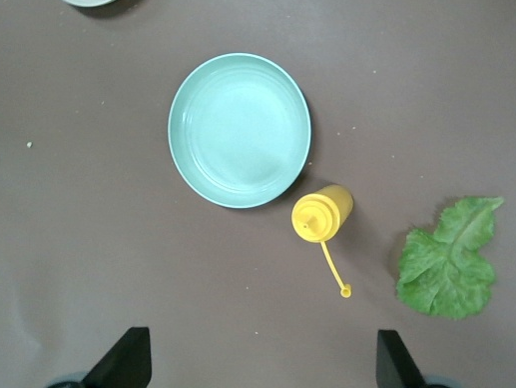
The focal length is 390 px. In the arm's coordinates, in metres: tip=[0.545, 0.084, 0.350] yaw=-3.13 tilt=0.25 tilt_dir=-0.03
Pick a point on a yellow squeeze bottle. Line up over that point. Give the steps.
Yellow squeeze bottle: at (320, 213)
Where the gripper would land: (349, 215)
Error right in the image ≈ -0.012 m
Error up in the image ≈ 0.024 m
Image right, in the arm's axes = (cos(yaw), sin(yaw)) = (cos(-3.13), sin(-3.13)) = (-1.000, -0.012)
Image up, in the arm's axes = (-sin(yaw), cos(yaw)) = (0.012, -1.000)
Move = error right × image right + error up × image up = -0.012 × (-1.000, -0.012) + 0.024 × (0.012, -1.000) = (0.012, -0.024) m
New position = tip + move = (0.545, 0.084) + (0.012, -0.024) = (0.557, 0.060) m
Distance to move = √(0.012² + (-0.024)²) = 0.027 m
Lined up before moving (within 0.02 m)? 0.027 ≥ 0.02, so no
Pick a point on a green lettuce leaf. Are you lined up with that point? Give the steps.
Green lettuce leaf: at (446, 280)
Where the gripper would land: (349, 215)
Error right in the image ≈ 0.121 m
Error up in the image ≈ -0.076 m
Image right, in the arm's axes = (cos(yaw), sin(yaw)) = (cos(-3.13), sin(-3.13)) = (-1.000, -0.012)
Image up, in the arm's axes = (-sin(yaw), cos(yaw)) = (0.012, -1.000)
Move = error right × image right + error up × image up = 0.121 × (-1.000, -0.012) + (-0.076) × (0.012, -1.000) = (-0.122, 0.075) m
New position = tip + move = (0.545, 0.084) + (-0.122, 0.075) = (0.423, 0.159) m
Distance to move = √((-0.122)² + 0.075²) = 0.143 m
Lined up (within 0.02 m)? 0.143 ≥ 0.02, so no
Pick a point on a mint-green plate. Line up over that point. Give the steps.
Mint-green plate: at (241, 118)
Where the gripper would land: (349, 215)
Error right in the image ≈ -0.145 m
Error up in the image ≈ 0.129 m
Image right, in the arm's axes = (cos(yaw), sin(yaw)) = (cos(-3.13), sin(-3.13)) = (-1.000, -0.012)
Image up, in the arm's axes = (-sin(yaw), cos(yaw)) = (0.012, -1.000)
Move = error right × image right + error up × image up = -0.145 × (-1.000, -0.012) + 0.129 × (0.012, -1.000) = (0.147, -0.127) m
New position = tip + move = (0.545, 0.084) + (0.147, -0.127) = (0.692, -0.043) m
Distance to move = √(0.147² + (-0.127)²) = 0.194 m
Lined up before moving (within 0.02 m)? 0.194 ≥ 0.02, so no
